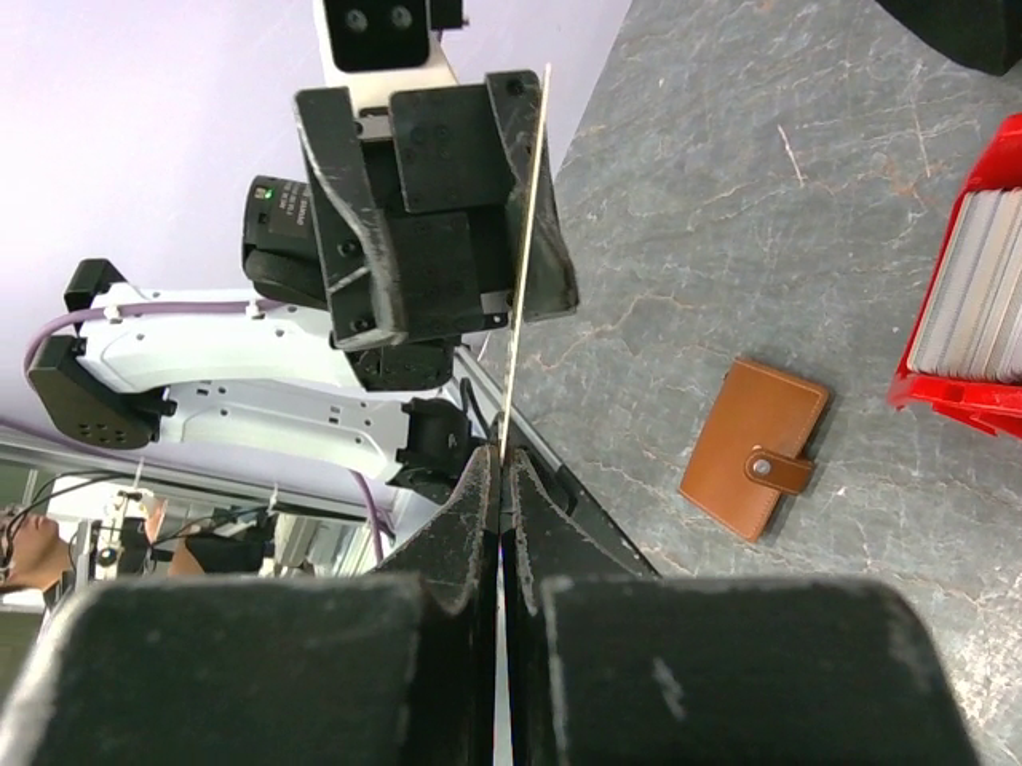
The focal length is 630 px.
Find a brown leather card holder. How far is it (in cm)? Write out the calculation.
Position in the image: (746, 463)
Endpoints: (724, 524), (791, 375)
Span in pixels = √((791 - 724)² + (524 - 375)²) = 163 px
Actual span ≈ 10.3 cm
Distance = focal length · actual span / span in pixels = 630 · 10.3 / 163 = 39.8 cm
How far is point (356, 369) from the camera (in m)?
0.403
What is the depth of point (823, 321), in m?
0.393
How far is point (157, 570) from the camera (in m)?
0.842
